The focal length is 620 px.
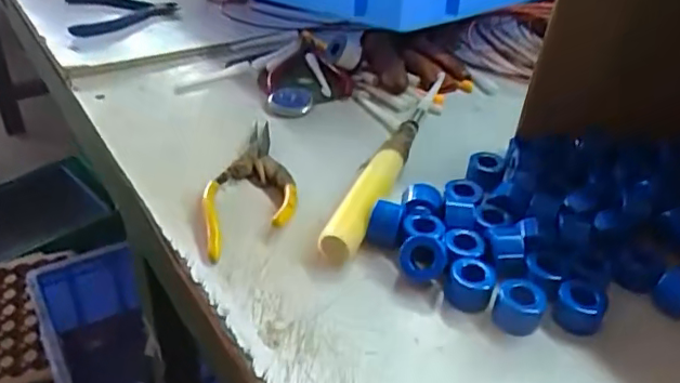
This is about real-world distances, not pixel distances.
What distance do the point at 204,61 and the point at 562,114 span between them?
15.06 inches

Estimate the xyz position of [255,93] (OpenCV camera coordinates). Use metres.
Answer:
(-0.082, -0.095, 0.602)

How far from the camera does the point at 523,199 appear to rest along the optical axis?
428mm

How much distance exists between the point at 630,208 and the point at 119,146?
0.386 metres

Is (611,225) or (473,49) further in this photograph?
(473,49)

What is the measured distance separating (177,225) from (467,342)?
198 millimetres

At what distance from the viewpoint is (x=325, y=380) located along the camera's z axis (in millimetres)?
317

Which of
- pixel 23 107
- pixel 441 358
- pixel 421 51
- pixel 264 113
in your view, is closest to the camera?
pixel 441 358

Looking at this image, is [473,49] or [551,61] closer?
[551,61]

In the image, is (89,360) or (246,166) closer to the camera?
(246,166)

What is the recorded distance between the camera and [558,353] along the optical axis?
348 mm

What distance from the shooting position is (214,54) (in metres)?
0.695

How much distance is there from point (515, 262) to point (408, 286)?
0.228ft

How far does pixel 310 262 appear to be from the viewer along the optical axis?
392 mm

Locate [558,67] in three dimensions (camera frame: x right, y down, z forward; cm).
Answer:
(17.4, -9.9, 49.7)

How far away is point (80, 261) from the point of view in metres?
1.065

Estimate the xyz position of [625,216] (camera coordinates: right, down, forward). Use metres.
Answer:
(0.191, 0.017, 0.417)

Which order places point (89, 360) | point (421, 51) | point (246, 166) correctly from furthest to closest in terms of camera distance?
point (89, 360)
point (421, 51)
point (246, 166)

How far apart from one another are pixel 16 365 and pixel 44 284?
157 mm

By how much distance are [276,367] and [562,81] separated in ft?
1.135

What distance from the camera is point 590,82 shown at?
536 millimetres

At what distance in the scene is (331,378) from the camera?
319 mm

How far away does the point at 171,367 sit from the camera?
0.607 m
